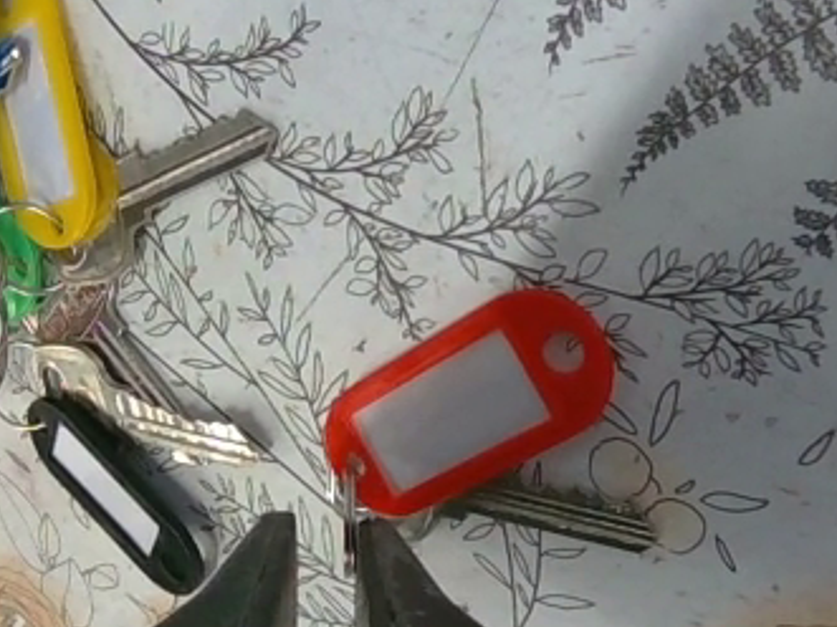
Would you say the loose red tag at (474,403) is narrower than 5cm?
a. Yes b. No
a
Looking at the picture, is the loose red tag at (474,403) down or up from the yellow tag at (44,99)? Just say which.
a. down b. up
a
in this photo, which way does the loose red tag at (474,403) have to slide to end up at the yellow tag at (44,99): right or left?
a. right b. left
b
which way does the black tag at (120,504) need to move to get to the loose red tag at (474,403)? left or right?
a. right b. left
a
In the wrist camera image, which vertical direction is the yellow tag at (44,99) from the black tag at (120,504)? Pick down or up.
a. down b. up
b
